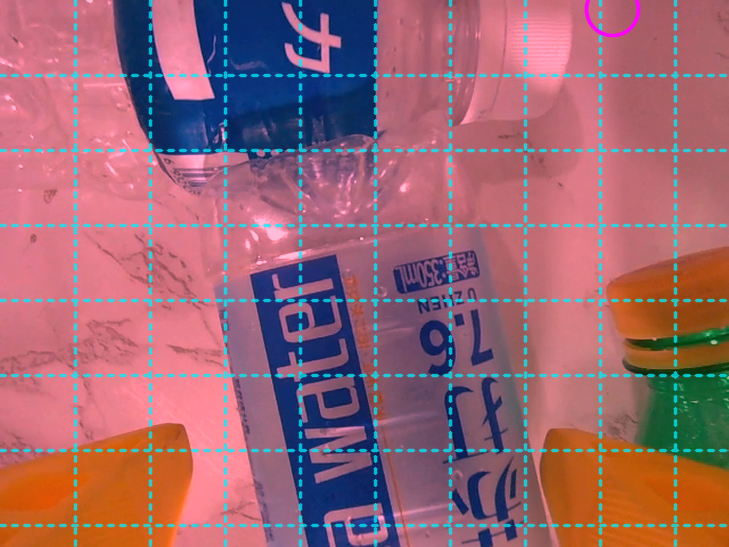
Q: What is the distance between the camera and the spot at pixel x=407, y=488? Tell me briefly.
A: Roughly 7.5 cm from the viewpoint.
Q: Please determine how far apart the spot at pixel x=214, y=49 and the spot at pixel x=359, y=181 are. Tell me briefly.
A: roughly 3.4 cm
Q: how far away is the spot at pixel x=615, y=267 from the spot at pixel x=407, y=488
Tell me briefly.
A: 9.4 cm
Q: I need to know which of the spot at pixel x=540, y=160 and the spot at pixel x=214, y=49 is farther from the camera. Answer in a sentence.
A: The spot at pixel x=540, y=160 is further away.
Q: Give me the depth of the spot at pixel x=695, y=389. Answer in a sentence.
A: I'd say 9.5 cm.
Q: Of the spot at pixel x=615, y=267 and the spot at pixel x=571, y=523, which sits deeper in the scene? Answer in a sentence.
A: I think the spot at pixel x=615, y=267.
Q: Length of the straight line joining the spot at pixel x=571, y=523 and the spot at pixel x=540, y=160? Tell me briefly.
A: Estimated: 9.6 cm.
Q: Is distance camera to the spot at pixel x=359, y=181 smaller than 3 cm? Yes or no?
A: No
